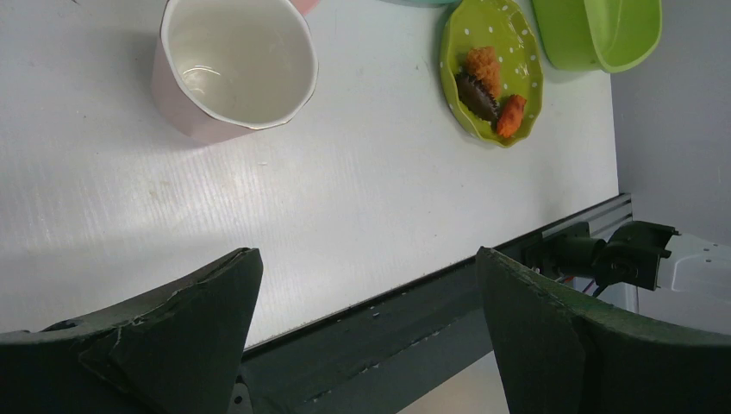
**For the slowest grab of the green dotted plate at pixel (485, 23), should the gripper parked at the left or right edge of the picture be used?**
left

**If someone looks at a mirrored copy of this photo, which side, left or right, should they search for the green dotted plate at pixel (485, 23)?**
left

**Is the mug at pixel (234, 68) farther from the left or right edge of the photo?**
right

